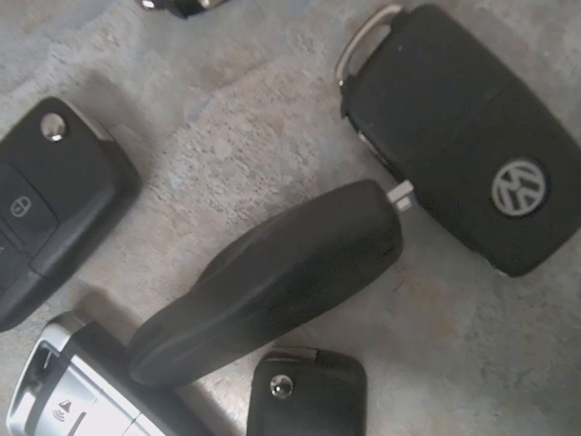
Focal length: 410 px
If the black car key at (53,187) and the black flip key at (443,112) were packed into a tray keeping their left-to-right order from the photo, which end would the black flip key at (443,112) go in, right or left?
right
Using the usual image convention with the origin at the top-left corner, which has a greater row index: the black car key at (53,187) or the black flip key at (443,112)?
the black car key
With the camera turned upside down around its lens axis, which side of the black flip key at (443,112) would the black car key at (53,187) be on, right or left?
right
Scanning the photo bottom row first and moving up, which gets encountered later, the black flip key at (443,112) or the black car key at (53,187)?
the black flip key
